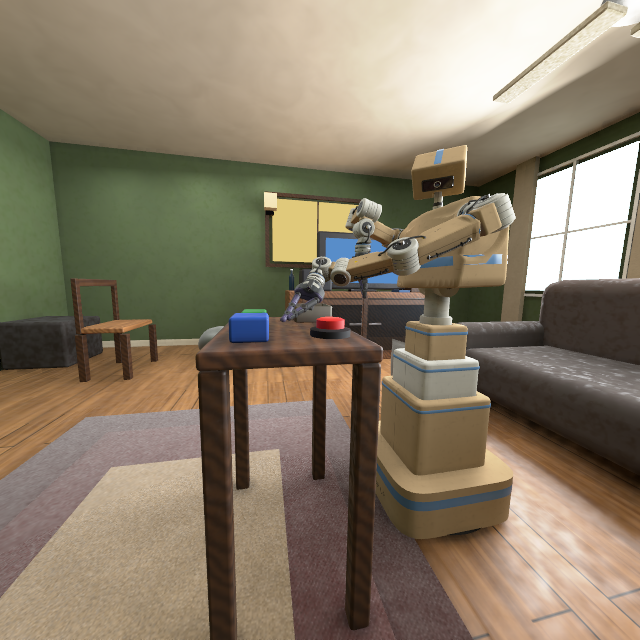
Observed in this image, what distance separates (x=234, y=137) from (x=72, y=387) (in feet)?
10.400

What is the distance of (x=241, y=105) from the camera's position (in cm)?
262.8

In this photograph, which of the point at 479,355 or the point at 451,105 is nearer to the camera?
the point at 479,355

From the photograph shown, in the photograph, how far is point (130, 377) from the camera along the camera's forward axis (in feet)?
8.229

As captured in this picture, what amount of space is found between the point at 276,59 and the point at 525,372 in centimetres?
295.1

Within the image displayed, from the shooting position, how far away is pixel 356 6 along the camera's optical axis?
66.31 inches

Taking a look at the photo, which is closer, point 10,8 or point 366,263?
point 366,263

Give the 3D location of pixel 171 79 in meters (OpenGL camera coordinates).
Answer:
(-1.308, 2.118, -2.307)

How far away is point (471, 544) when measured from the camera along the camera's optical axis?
94.2cm

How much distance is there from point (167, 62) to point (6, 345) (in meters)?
3.115

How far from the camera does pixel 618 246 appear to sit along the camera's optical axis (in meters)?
2.780

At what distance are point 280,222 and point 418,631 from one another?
4122 mm

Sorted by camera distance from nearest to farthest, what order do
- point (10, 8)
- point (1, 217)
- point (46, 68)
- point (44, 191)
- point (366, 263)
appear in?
point (366, 263) → point (10, 8) → point (46, 68) → point (1, 217) → point (44, 191)

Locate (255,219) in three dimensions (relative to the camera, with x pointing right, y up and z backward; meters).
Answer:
(-0.975, 1.519, -3.960)

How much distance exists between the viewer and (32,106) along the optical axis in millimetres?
2688

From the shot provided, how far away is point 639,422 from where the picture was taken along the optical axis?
44.55 inches

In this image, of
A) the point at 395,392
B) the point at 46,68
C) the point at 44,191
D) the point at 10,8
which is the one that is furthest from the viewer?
the point at 44,191

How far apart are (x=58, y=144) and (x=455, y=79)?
4.669 m

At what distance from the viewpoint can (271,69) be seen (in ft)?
7.168

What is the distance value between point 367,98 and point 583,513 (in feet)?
10.847

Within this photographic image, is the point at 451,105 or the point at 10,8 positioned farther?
the point at 451,105

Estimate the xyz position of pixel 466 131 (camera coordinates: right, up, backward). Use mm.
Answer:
(1683, 2165, -3009)

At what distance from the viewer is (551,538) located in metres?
0.969
